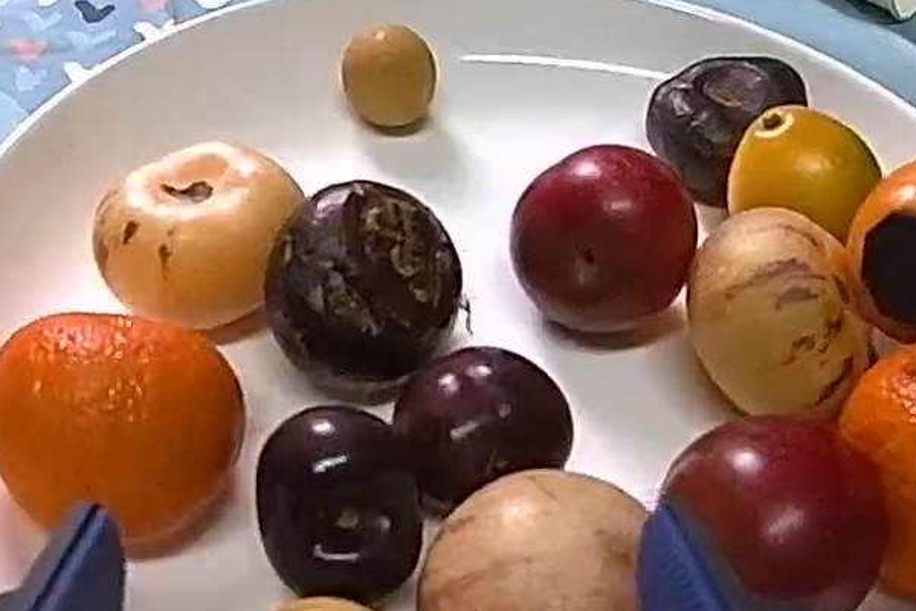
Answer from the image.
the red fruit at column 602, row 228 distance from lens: 7.2 in
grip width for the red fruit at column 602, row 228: 1.5 in
